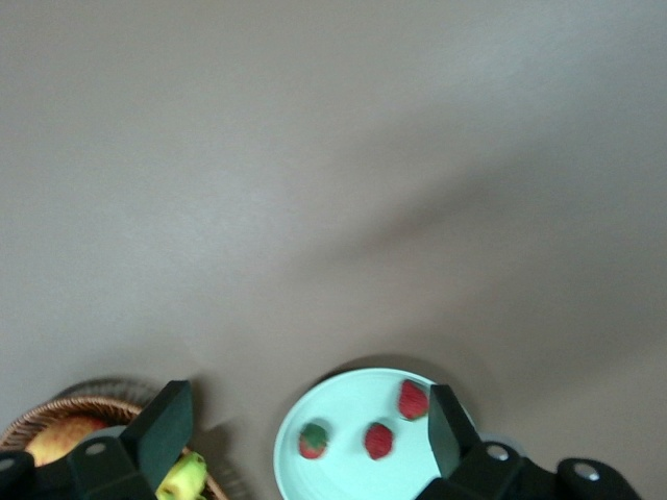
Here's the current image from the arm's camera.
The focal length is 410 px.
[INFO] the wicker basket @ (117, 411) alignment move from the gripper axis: Left by 20 cm and down by 11 cm.
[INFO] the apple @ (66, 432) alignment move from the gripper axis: Left by 23 cm and down by 11 cm.
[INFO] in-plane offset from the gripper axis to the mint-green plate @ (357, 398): Right by 3 cm and down by 10 cm.
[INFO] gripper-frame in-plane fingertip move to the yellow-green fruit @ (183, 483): Left by 13 cm and down by 16 cm.
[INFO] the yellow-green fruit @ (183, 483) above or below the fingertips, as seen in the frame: Below.
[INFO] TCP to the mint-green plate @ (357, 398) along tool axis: 23 cm.
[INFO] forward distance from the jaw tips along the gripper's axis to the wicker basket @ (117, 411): 21 cm.
